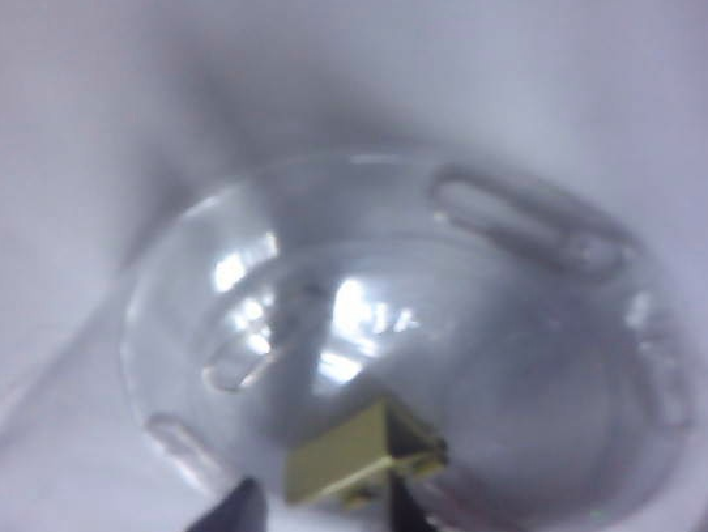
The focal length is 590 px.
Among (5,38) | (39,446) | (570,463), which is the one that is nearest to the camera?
(5,38)

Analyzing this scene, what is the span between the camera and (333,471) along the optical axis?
0.111 metres

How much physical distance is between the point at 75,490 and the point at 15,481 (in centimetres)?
1.6

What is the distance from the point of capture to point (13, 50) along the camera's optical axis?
7.7cm

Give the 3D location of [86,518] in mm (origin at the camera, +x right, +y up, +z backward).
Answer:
(-60, -57, -138)

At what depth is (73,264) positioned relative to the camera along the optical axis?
0.094 metres

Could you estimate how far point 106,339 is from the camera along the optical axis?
10.2cm

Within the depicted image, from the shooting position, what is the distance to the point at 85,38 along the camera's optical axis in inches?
2.96

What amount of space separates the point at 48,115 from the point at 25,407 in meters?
0.064

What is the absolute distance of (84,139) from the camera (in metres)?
0.083

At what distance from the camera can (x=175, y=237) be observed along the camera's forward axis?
0.088 meters

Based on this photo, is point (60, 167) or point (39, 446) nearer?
point (60, 167)

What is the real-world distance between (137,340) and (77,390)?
0.81 inches

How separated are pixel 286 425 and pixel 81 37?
71 millimetres

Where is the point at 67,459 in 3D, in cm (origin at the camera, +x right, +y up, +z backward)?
(-5.8, -4.0, -12.5)

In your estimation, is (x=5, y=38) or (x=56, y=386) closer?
(x=5, y=38)

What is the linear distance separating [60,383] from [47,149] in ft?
0.156

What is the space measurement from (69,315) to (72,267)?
11 mm

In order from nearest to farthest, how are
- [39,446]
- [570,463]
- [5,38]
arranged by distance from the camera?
[5,38]
[570,463]
[39,446]

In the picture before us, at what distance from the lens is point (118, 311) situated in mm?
98

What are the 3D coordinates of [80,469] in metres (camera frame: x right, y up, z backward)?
(-0.056, -0.042, -0.126)

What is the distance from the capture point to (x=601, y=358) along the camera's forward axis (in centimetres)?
8.7

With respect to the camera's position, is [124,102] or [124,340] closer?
[124,102]
